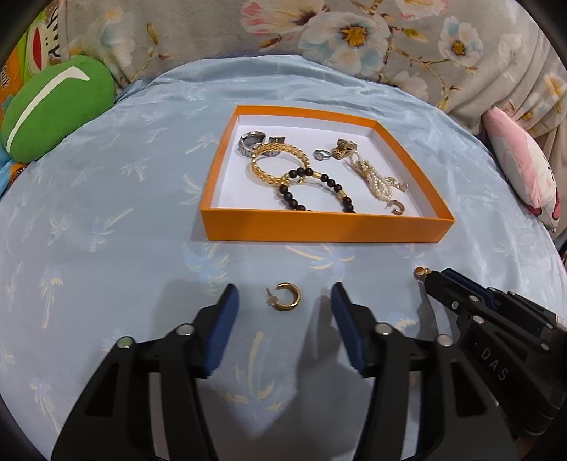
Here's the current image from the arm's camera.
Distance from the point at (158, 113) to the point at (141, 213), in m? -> 0.262
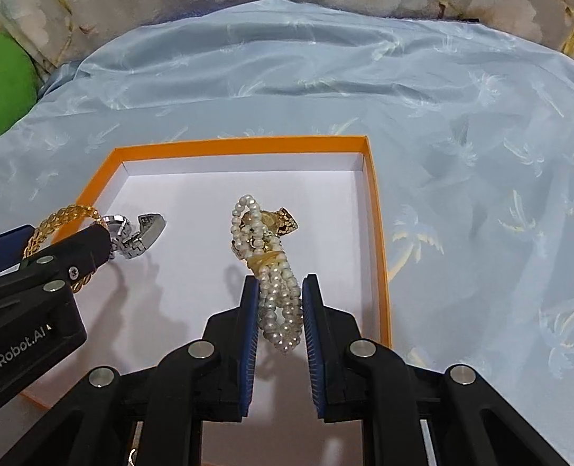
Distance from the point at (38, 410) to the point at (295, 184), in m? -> 0.236
